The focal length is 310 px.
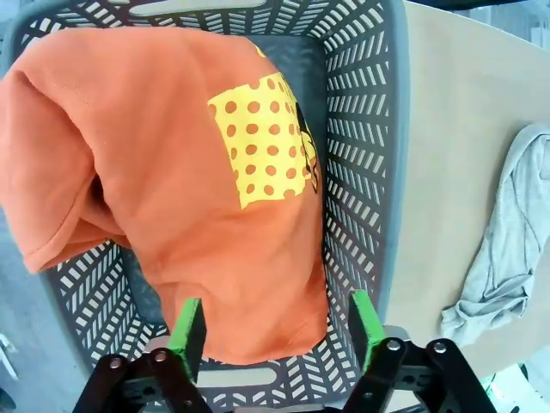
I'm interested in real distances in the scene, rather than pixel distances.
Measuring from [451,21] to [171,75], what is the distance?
29.8cm

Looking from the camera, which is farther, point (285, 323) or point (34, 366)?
point (34, 366)

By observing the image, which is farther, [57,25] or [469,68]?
[469,68]

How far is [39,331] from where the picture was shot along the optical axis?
1.175 meters

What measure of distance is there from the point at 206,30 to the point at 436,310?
41.4cm

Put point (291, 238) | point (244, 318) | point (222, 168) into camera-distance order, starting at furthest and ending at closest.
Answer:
point (244, 318)
point (291, 238)
point (222, 168)

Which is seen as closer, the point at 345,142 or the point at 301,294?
the point at 345,142

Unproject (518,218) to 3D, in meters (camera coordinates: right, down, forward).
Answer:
(0.297, 0.014, 0.295)

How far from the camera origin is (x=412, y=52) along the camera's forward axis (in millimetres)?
255

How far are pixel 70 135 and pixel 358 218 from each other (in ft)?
0.587

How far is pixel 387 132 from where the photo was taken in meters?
0.159

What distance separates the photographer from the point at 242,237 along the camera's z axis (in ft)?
0.640

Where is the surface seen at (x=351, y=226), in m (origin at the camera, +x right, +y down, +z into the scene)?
(0.057, 0.014, 0.223)

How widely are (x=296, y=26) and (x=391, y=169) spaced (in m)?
0.135

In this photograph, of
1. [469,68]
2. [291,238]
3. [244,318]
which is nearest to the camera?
[291,238]

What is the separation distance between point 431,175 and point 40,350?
188.5 cm

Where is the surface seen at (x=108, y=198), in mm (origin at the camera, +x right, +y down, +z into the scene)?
(-79, -5, 134)

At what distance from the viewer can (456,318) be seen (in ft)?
1.147

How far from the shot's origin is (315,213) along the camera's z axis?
219 mm

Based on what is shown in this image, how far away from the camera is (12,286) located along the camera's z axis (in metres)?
1.084

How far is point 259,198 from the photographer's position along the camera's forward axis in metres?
0.184

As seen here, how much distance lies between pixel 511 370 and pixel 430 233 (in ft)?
2.634

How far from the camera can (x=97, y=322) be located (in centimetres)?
21.6
